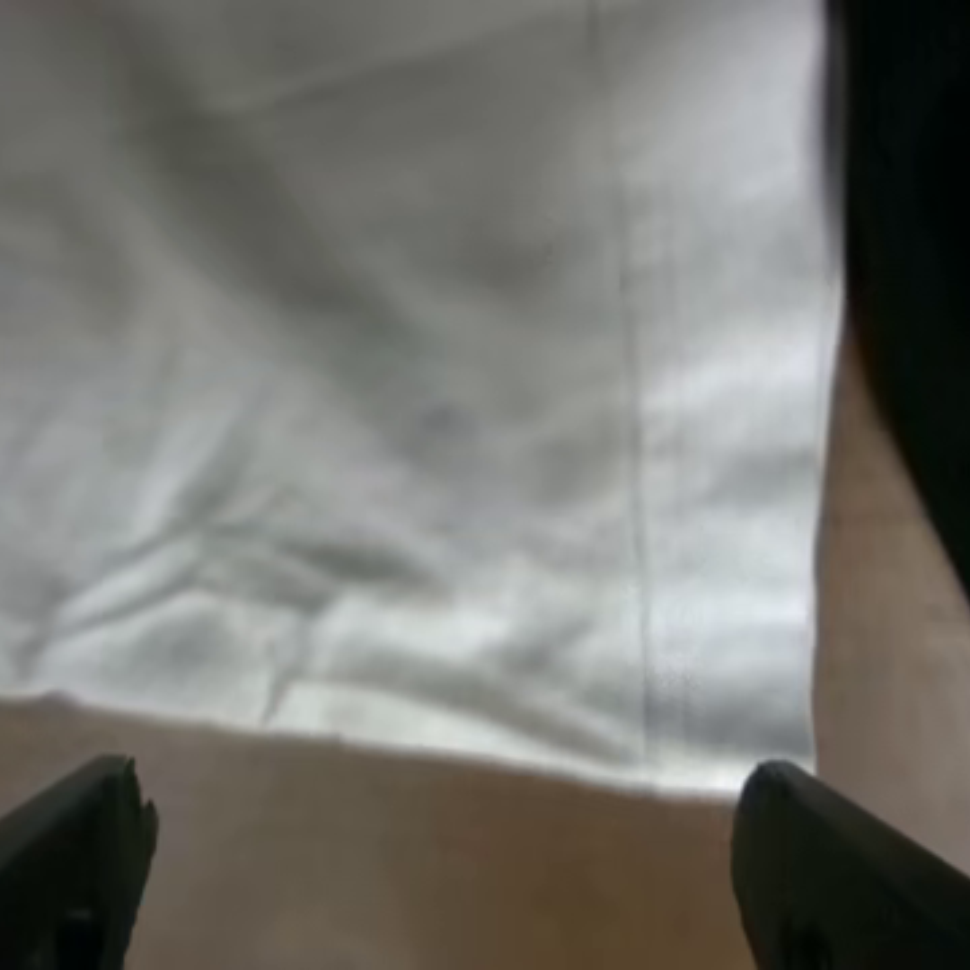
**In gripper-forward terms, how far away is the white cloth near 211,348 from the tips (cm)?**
7.0

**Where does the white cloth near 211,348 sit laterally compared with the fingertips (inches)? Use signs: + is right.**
-1.5

